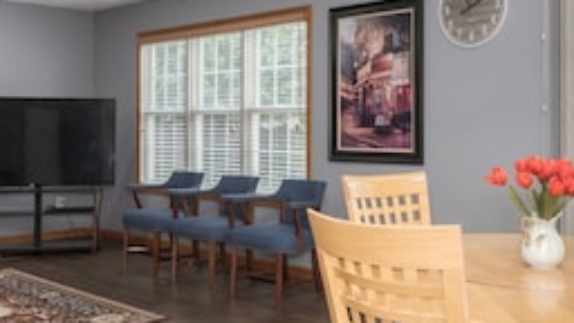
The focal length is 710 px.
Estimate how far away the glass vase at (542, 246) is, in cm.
234.0
